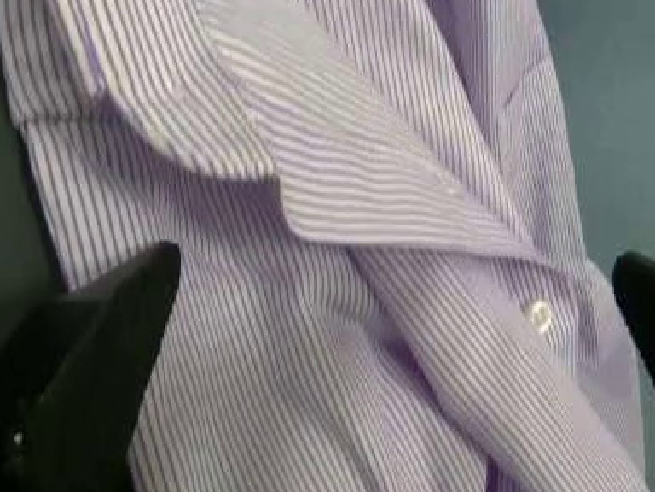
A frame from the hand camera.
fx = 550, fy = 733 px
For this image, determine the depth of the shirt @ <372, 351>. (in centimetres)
Approximately 16.3 cm.
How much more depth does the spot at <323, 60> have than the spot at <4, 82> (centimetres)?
Approximately 3.2 cm.
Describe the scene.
A purple and white striped shirt with a collar lies rumpled on a dark grey-green surface. Its front is folded over, and a pale button shows on the right. Black gripper fingers reach in from the left and right edges.
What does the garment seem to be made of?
Thin woven fabric, possibly cotton
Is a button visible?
Yes, a small pale button is visible on the right side.
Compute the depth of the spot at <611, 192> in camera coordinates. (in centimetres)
Approximately 53.3 cm.
